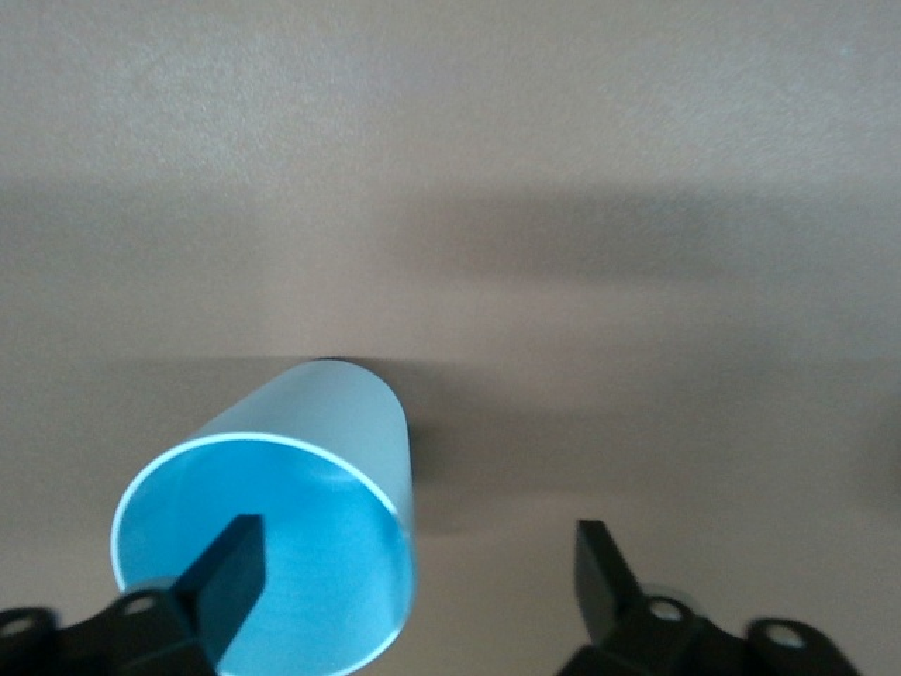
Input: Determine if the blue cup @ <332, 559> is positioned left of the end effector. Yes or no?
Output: Yes.
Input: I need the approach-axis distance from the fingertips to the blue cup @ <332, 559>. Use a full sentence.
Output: The blue cup @ <332, 559> lies ahead of the gripper tips, along the gripper axis, by 0.019 meters.
